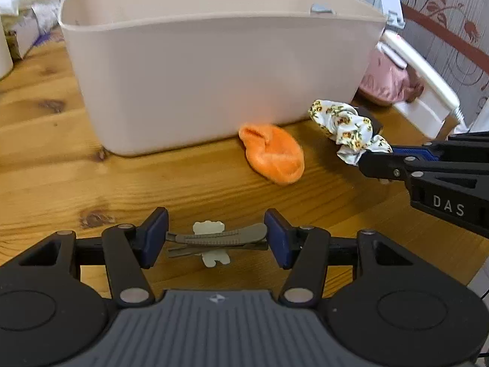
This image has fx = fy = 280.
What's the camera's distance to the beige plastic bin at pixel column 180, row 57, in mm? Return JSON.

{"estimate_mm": 164}

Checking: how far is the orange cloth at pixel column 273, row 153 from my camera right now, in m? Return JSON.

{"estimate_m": 0.217}

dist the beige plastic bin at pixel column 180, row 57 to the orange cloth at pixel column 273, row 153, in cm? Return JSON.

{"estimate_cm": 10.4}

